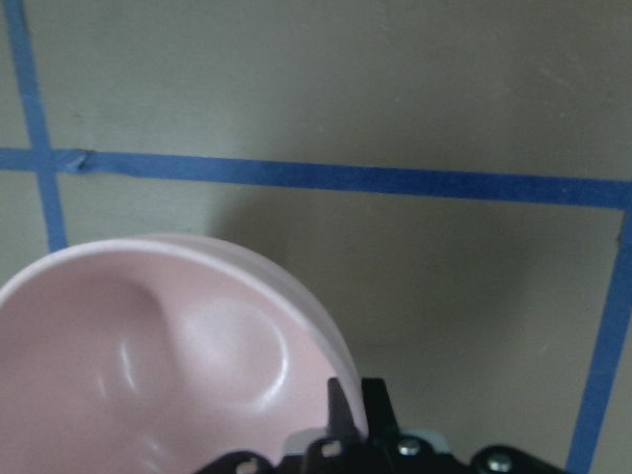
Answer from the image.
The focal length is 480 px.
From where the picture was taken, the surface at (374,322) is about 20.1 centimetres away.
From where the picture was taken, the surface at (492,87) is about 16.4 centimetres away.
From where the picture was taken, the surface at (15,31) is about 19.1 centimetres away.
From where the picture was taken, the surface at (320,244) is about 19.5 centimetres away.
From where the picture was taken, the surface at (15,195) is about 21.7 centimetres away.
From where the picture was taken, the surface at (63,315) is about 16.3 centimetres away.
